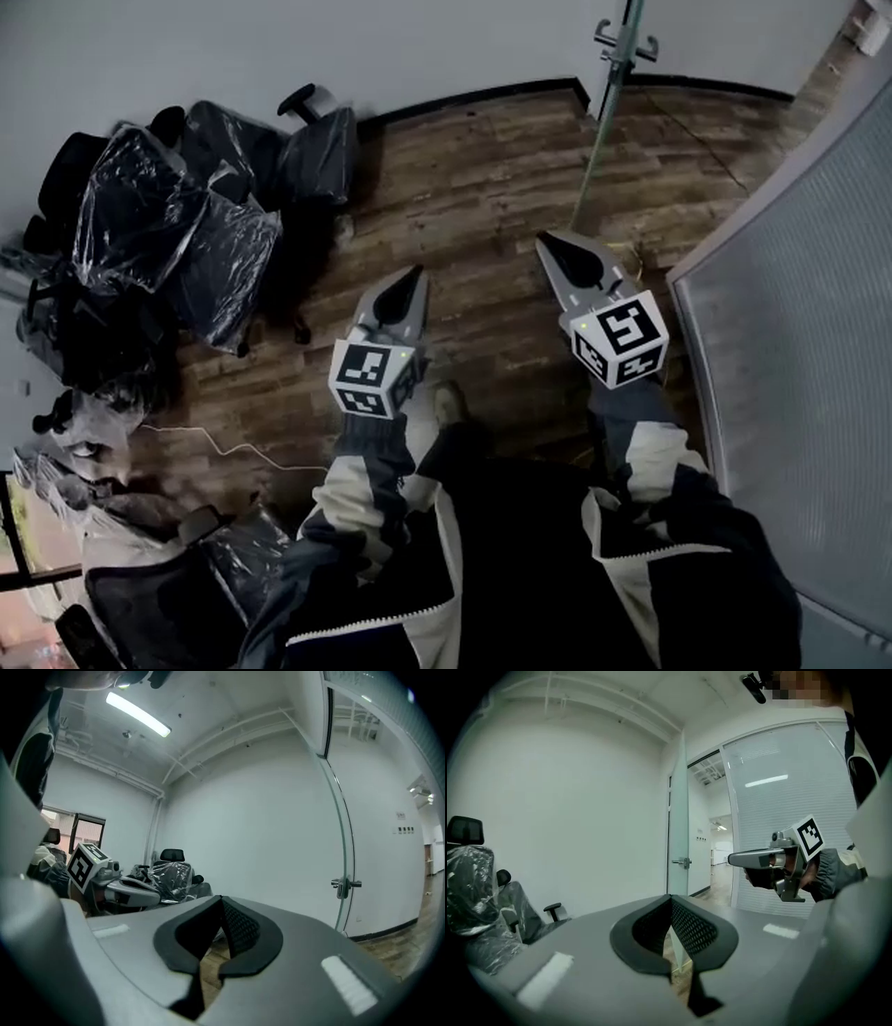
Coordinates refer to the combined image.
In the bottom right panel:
Checking point (672, 783) against point (585, 885), the farther from the camera turns out to be point (672, 783).
Checking point (623, 885) against point (761, 805), the farther from the camera turns out to be point (623, 885).
Relative to the camera, point (633, 842) sits at a depth of 1.34 m.
